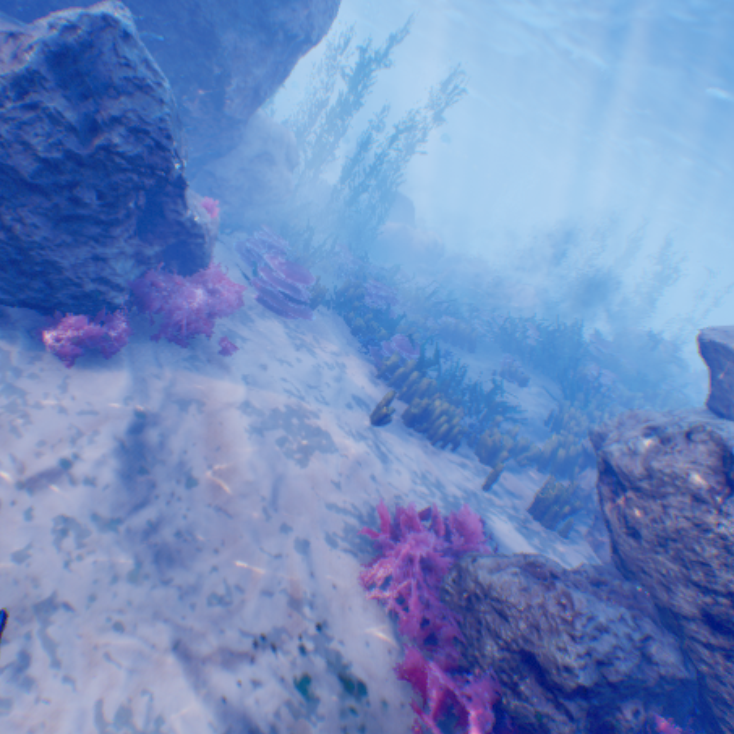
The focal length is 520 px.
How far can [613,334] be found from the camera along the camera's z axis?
20.3 m

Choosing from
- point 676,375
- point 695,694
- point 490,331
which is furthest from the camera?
point 676,375

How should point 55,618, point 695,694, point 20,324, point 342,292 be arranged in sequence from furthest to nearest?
1. point 342,292
2. point 20,324
3. point 695,694
4. point 55,618

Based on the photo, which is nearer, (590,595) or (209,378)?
(590,595)

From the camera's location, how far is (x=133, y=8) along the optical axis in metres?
7.58

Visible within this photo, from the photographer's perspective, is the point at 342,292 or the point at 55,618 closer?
the point at 55,618

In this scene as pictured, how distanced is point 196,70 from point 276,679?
30.7 ft

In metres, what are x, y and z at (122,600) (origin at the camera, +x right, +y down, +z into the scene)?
(-2.20, 2.07, 4.67)

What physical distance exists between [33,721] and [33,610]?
2.75 feet

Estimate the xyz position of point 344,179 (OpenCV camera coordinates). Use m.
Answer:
(-0.88, -6.95, 18.54)

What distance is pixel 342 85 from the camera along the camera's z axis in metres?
48.6

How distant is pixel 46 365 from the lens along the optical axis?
6.13 metres

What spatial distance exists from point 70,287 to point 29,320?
806 millimetres

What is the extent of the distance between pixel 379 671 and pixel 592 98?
34151 millimetres

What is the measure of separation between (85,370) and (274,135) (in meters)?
9.04

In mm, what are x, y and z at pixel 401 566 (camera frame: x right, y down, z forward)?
(357, 2217, 6067)

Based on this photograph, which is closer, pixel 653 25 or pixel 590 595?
pixel 590 595

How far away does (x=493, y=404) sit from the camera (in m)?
11.6

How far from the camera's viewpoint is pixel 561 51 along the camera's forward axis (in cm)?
2626

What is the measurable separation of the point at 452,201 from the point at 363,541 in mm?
67084

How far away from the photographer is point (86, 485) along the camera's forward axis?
17.6 feet

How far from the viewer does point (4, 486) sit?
4921 millimetres

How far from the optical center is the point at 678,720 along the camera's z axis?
18.7ft
